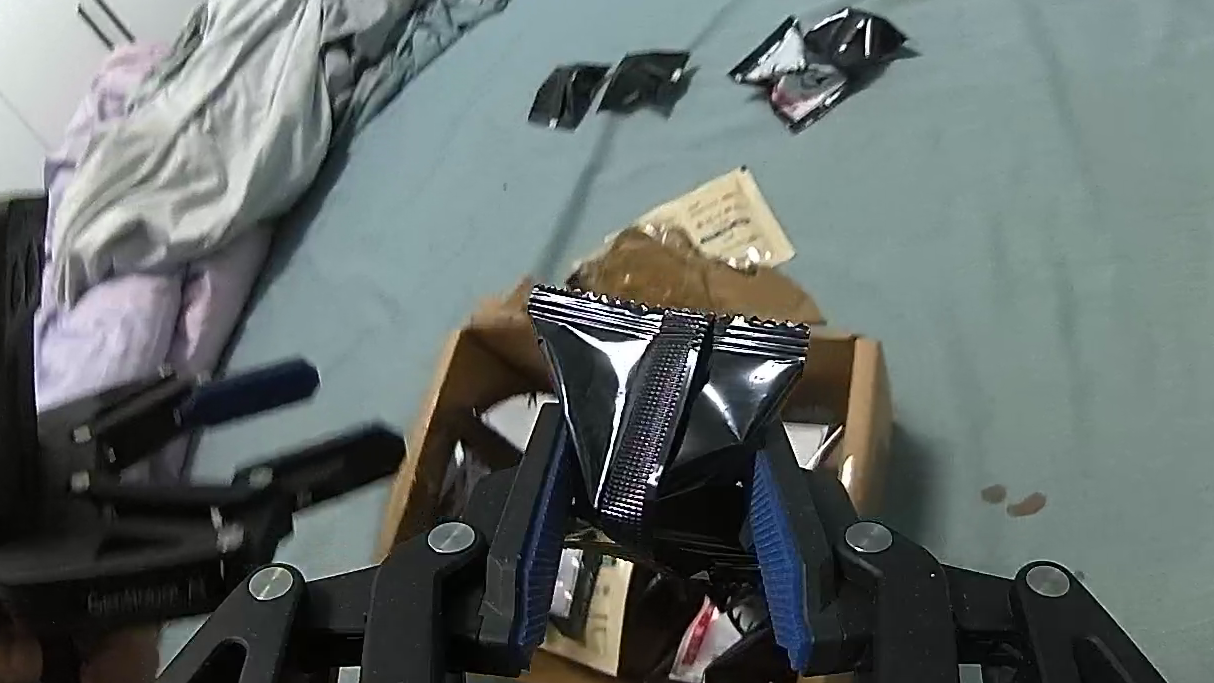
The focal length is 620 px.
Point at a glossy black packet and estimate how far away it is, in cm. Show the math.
Pixel: (567, 95)
Edges: (550, 127), (580, 64)
Size in pixels = sqrt((580 - 550)^2 + (127 - 64)^2) = 70 px
True size: about 5.7 cm
Distance = focal length * true size / size in pixels = 620 * 5.7 / 70 = 50.5 cm
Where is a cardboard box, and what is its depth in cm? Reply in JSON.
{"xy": [489, 362], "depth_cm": 27.0}
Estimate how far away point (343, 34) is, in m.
0.70
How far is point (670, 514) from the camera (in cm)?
9.7
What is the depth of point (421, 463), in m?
0.23
